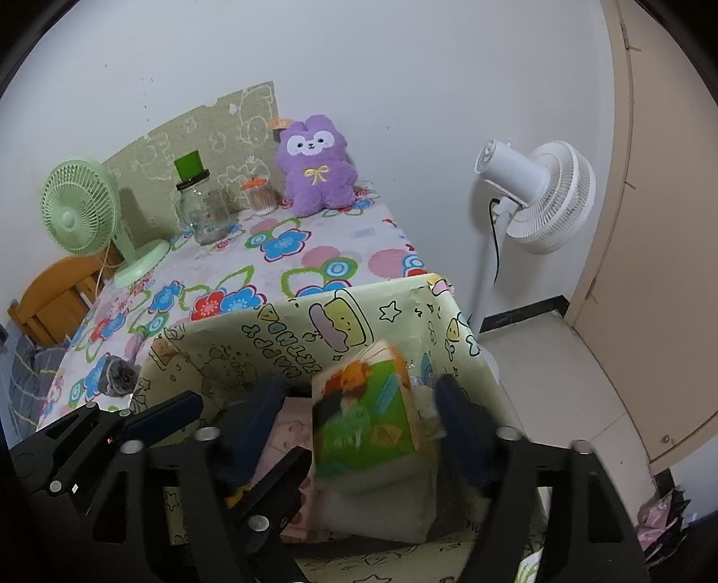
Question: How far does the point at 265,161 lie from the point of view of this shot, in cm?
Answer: Around 53.3 cm.

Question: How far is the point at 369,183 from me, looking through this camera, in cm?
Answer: Around 57.2 cm.

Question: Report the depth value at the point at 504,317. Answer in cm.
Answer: Around 106.8 cm.

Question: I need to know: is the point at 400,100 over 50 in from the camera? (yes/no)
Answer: No.

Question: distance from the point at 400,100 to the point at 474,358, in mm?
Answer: Around 607 mm.

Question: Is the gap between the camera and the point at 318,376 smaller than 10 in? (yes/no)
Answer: Yes.

